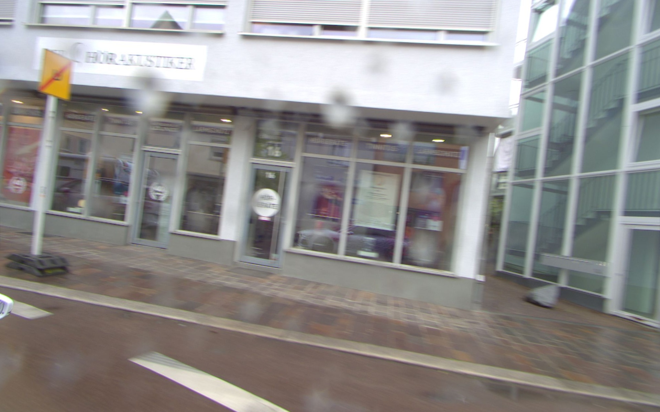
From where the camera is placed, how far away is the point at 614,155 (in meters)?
9.66

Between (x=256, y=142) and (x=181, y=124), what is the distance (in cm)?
283

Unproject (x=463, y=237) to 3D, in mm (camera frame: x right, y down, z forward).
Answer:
(2617, 421, 6710)

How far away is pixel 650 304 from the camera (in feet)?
27.9

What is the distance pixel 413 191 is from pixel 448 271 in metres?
3.39

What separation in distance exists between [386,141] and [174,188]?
5.06m

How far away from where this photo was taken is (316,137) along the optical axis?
8.37 m

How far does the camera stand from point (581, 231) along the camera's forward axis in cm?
1177

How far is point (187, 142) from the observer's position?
25.5ft

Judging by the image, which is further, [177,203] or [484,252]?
[177,203]

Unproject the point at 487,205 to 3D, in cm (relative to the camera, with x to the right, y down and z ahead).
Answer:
(310, -18, 673)

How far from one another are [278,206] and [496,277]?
827cm

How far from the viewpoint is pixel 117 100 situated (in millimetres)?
7595

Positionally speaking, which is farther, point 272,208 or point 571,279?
point 571,279

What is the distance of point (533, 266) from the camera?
10.5 metres

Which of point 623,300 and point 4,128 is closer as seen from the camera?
point 623,300

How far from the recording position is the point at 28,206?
9.56 metres

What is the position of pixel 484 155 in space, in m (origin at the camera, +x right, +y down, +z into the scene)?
(2.99, -1.13, 6.65)

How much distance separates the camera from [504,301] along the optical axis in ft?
25.9

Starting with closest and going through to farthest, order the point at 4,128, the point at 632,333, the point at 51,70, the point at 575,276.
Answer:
the point at 51,70
the point at 632,333
the point at 4,128
the point at 575,276

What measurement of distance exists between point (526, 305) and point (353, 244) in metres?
4.96

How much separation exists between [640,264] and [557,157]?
5.18m

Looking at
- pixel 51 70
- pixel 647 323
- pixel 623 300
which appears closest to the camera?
pixel 51 70
